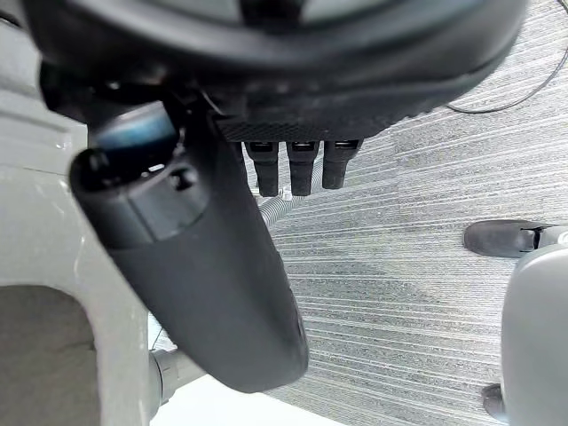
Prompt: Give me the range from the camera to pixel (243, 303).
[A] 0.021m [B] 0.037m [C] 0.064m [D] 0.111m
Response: [C]

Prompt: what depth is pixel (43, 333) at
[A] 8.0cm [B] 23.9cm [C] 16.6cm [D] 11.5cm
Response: [D]

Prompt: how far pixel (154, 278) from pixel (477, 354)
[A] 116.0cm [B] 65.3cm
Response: [B]

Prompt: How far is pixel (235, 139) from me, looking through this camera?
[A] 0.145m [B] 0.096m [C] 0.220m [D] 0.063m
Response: [B]

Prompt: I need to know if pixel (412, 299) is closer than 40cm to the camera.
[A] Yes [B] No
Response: [B]

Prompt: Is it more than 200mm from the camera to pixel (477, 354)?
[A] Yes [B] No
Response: [A]

